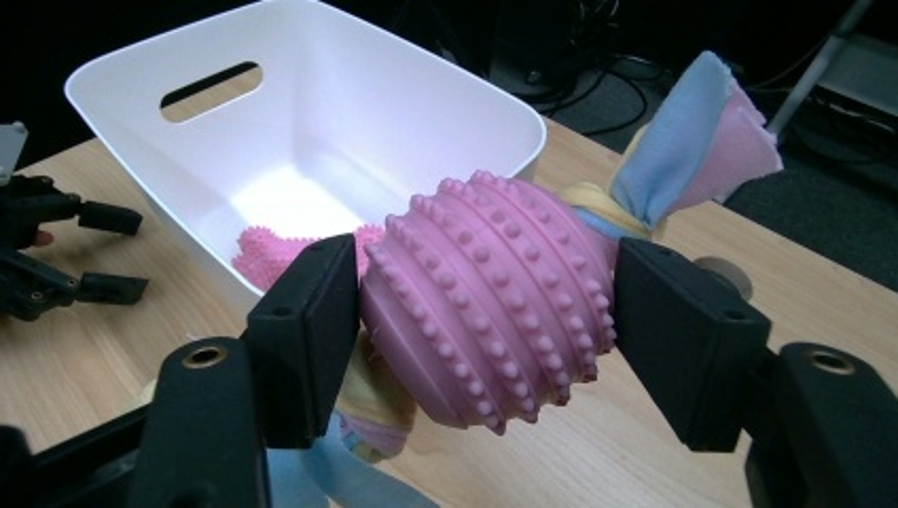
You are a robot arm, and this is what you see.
which way does the ball come soft fabric strips need to move to get to the pink knobbed ball? left or right? Answer in JSON. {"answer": "left"}
Given a maximum jaw aperture of 7cm, is the pink knobbed ball narrow enough to be grasped between the jaws? Answer in JSON. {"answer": true}
Does the pink knobbed ball need to move down or up in the image so that it reaches the ball come soft fabric strips? Answer in JSON. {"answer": "up"}
